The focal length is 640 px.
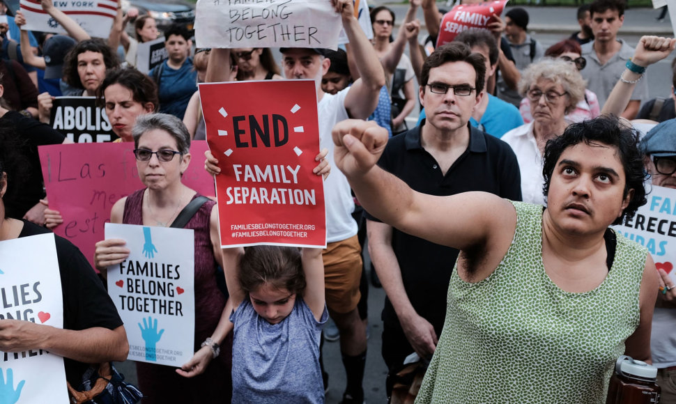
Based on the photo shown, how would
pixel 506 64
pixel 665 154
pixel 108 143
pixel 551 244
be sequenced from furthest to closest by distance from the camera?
pixel 506 64 > pixel 108 143 > pixel 665 154 > pixel 551 244

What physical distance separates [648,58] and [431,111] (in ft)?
3.92

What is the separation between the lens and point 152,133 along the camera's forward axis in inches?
118

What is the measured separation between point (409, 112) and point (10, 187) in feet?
15.7

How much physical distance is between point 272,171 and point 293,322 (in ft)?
2.18

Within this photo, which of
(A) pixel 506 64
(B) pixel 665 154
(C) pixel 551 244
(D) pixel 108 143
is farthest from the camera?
(A) pixel 506 64

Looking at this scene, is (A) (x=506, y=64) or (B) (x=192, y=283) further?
(A) (x=506, y=64)

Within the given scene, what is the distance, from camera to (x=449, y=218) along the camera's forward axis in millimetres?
1715

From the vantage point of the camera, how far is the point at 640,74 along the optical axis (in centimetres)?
331

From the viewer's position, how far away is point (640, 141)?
7.06 ft

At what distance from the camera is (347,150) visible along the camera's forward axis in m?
1.60

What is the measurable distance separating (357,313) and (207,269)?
1216 millimetres

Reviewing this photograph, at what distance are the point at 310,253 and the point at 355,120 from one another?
4.32 feet

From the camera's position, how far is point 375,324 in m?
4.99

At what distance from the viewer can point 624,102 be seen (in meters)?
3.42

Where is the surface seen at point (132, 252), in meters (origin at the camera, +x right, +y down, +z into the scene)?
(-0.95, 0.23, 2.95)

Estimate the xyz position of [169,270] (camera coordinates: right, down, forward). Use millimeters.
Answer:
(-770, 313, 2910)

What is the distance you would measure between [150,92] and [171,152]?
992mm

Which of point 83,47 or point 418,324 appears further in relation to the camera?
point 83,47

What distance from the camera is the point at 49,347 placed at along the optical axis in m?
2.09

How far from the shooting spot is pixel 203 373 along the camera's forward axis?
3008 mm

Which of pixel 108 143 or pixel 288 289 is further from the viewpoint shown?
pixel 108 143

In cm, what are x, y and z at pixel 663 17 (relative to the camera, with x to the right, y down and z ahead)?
(902, -513, 1770)
